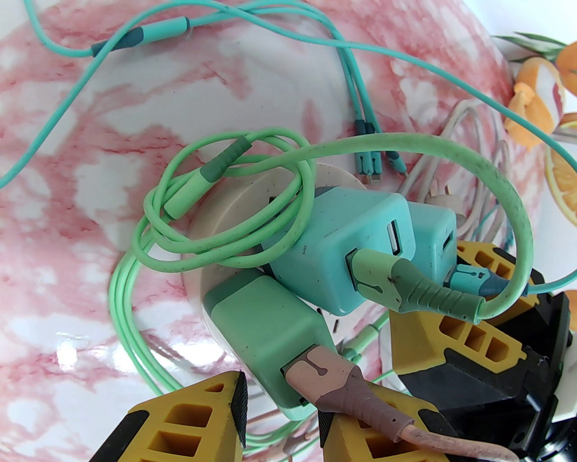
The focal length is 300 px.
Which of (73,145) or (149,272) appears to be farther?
(149,272)

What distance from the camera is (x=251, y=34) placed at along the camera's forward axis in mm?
123

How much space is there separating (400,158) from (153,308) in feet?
0.538

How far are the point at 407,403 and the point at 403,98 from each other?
0.618ft

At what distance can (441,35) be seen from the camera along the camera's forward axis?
7.70 inches

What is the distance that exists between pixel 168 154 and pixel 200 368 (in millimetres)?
111

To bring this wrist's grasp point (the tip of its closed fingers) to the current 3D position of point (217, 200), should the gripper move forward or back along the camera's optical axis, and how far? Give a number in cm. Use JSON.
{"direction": "forward", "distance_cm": 2.7}

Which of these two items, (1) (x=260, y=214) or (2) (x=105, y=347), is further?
(2) (x=105, y=347)

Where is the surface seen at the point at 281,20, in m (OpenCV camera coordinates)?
(0.001, -0.110, 0.128)

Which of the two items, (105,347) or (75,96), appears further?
(105,347)

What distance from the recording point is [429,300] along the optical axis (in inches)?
2.51

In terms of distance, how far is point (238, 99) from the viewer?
0.129m

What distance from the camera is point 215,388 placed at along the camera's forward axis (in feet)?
0.252

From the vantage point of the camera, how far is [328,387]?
0.214 ft

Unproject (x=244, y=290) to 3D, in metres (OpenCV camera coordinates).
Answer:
(-0.012, 0.019, 0.101)

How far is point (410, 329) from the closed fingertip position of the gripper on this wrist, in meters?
0.061

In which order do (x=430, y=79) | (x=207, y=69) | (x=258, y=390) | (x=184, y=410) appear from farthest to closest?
(x=430, y=79) > (x=258, y=390) > (x=207, y=69) > (x=184, y=410)

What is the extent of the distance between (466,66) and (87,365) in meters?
0.384

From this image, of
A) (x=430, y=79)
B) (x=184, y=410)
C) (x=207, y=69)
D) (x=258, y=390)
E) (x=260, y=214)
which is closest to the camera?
(x=184, y=410)

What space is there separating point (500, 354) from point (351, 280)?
0.252ft

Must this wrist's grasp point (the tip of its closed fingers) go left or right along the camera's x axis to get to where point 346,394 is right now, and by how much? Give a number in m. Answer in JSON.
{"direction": "right", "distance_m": 0.020}

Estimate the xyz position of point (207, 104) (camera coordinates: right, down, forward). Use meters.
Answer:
(-0.032, -0.056, 0.123)

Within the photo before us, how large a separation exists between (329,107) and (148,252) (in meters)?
0.118

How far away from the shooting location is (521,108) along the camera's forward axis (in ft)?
0.796

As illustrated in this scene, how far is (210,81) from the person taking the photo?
12.1 cm

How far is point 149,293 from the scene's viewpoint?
0.421ft

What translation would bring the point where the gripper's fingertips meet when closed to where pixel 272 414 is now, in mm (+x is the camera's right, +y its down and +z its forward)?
(0, 83, 95)
